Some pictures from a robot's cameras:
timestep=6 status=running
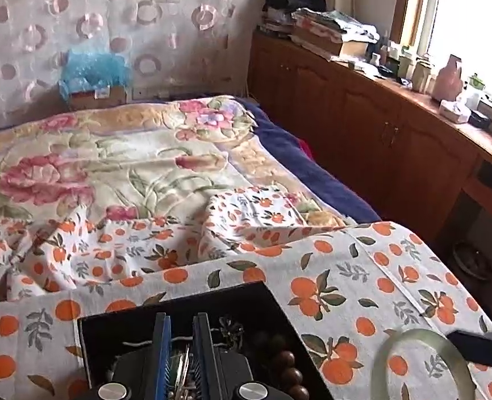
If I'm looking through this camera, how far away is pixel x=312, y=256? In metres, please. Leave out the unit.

0.35

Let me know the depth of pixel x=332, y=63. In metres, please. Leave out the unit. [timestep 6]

1.59

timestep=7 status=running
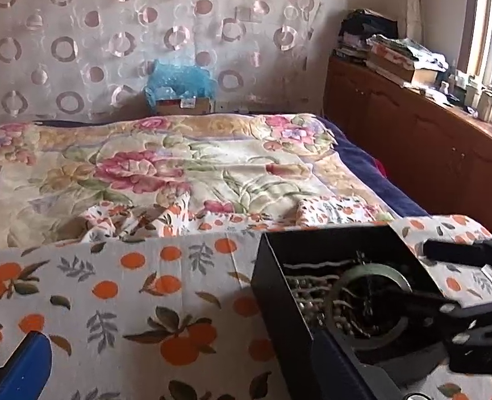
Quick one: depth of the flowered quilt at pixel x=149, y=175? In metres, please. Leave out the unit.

0.99

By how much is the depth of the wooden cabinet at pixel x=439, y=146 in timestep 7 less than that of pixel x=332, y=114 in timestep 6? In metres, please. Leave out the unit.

0.22

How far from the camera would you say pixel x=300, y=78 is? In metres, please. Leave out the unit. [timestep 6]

1.80

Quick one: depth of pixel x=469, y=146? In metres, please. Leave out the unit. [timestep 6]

1.09

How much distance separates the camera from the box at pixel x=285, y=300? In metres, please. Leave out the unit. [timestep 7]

0.22

